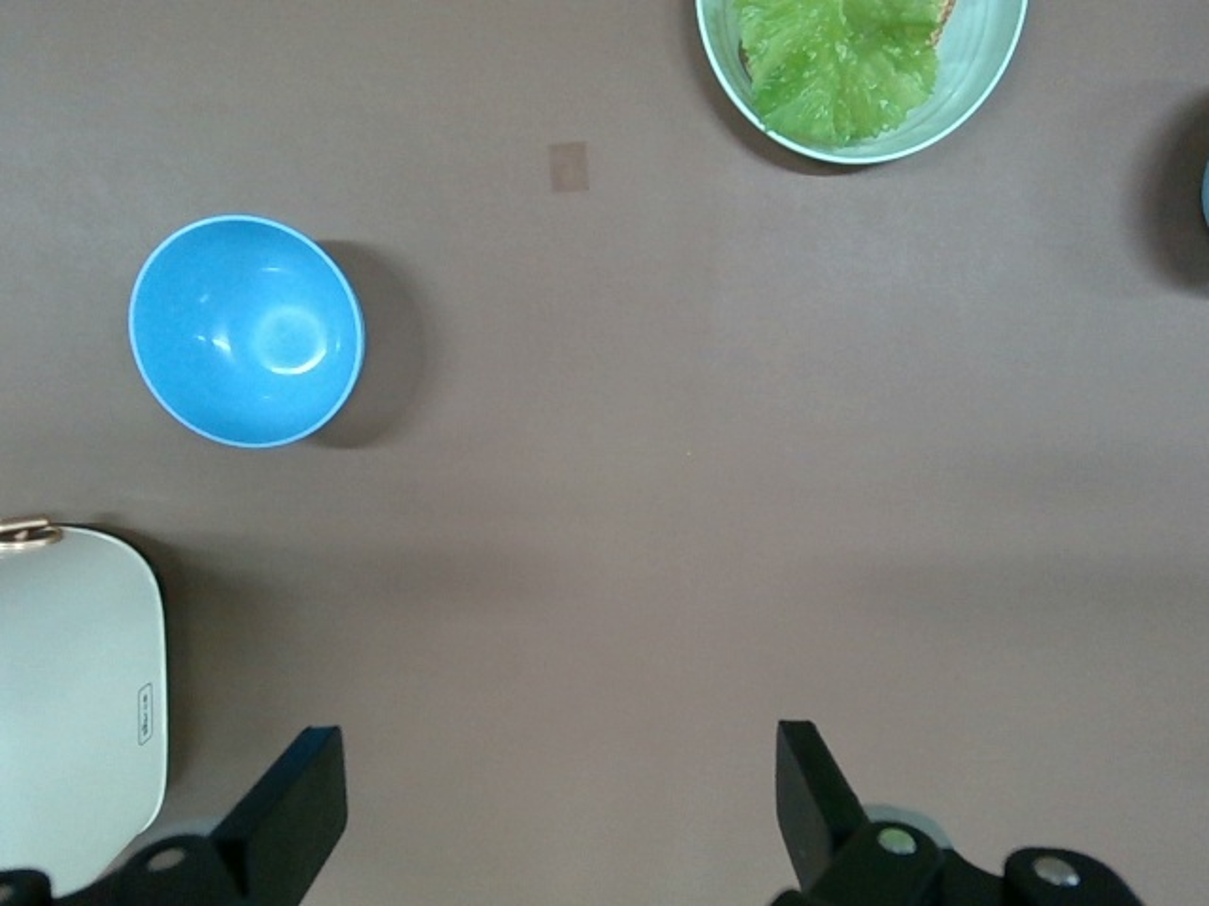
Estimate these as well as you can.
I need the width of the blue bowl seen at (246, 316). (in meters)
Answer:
Something like 0.135 m.
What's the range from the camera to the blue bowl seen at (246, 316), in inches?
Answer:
Its depth is about 18.3 in.
